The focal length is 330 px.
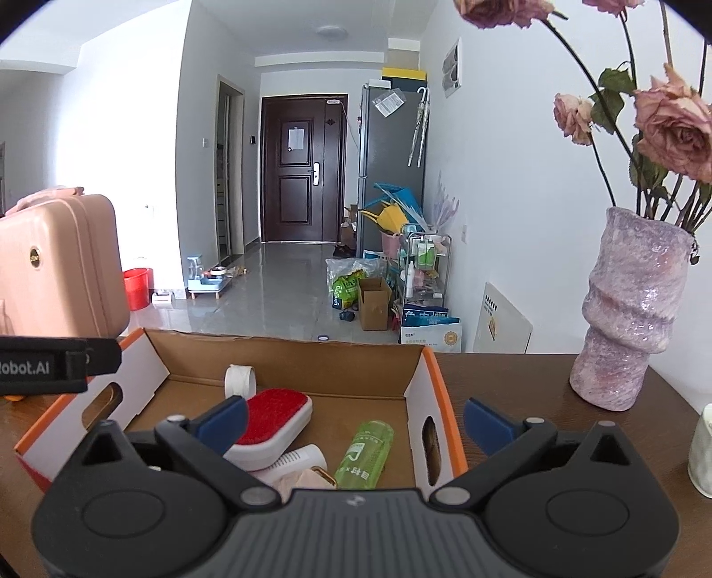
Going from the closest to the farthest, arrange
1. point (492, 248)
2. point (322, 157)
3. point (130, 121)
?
point (492, 248)
point (130, 121)
point (322, 157)

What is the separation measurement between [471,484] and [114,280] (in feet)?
1.612

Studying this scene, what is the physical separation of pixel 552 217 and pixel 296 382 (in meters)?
0.851

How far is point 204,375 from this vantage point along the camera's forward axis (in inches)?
13.77

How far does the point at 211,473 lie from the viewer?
0.198 ft

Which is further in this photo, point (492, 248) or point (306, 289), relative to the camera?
point (306, 289)

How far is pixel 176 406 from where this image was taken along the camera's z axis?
313 mm

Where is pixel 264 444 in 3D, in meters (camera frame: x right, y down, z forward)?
(-0.064, 0.086, 0.212)

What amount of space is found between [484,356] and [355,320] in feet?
6.204

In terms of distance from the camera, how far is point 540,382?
1.260ft

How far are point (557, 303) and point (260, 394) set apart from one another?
81.2 centimetres

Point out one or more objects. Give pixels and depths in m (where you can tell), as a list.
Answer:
- pink vase (631, 312): 0.268 m
- white tube (298, 458): 0.233 m
- white cup (703, 449)
- white tape roll (240, 379): 0.305 m
- green bottle (366, 449): 0.246 m
- red lint brush (276, 413): 0.258 m

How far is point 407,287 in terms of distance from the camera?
6.110 feet

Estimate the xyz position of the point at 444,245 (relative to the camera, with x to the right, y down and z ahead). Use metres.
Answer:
(0.480, -0.419, 1.754)

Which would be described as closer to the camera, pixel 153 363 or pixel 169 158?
pixel 153 363

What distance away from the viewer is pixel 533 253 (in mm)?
923

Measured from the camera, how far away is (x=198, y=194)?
102.21 inches

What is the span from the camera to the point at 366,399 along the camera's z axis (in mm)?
350
